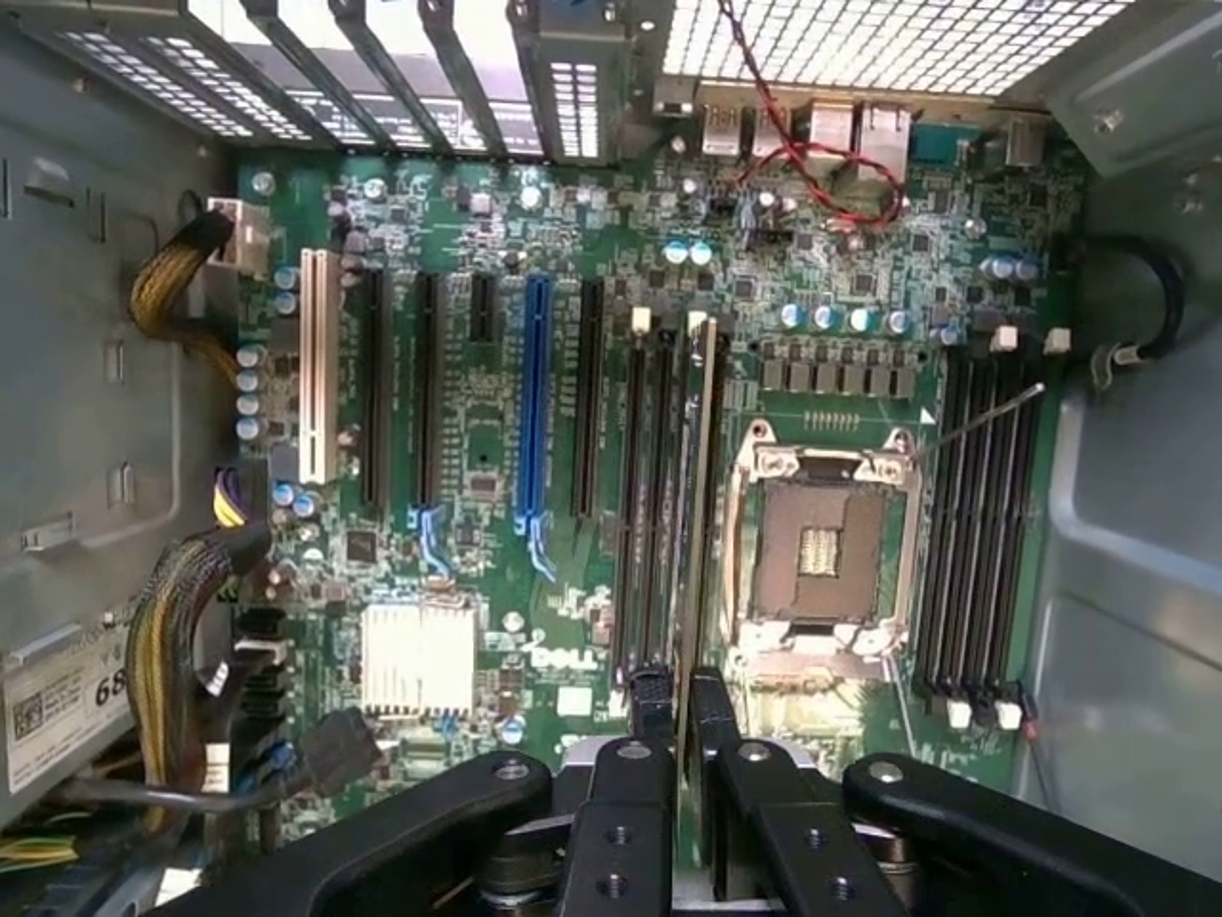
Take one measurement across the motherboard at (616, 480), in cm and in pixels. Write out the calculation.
Real size ~ 30.5 cm
Opposite edges: (269, 494), (1049, 463)
Size in pixels = sqrt((1049 - 269)**2 + (494 - 463)**2) = 781 px
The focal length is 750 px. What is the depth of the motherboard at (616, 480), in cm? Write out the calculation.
Distance from the camera = focal length * real size / size in pixels = 750 * 30.5 / 781 = 29.3 cm
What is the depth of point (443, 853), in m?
0.089
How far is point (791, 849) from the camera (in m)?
0.081
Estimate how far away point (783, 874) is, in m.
0.077
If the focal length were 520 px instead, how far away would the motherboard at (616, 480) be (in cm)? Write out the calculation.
Distance from the camera = focal length * real size / size in pixels = 520 * 30.5 / 781 = 20.3 cm
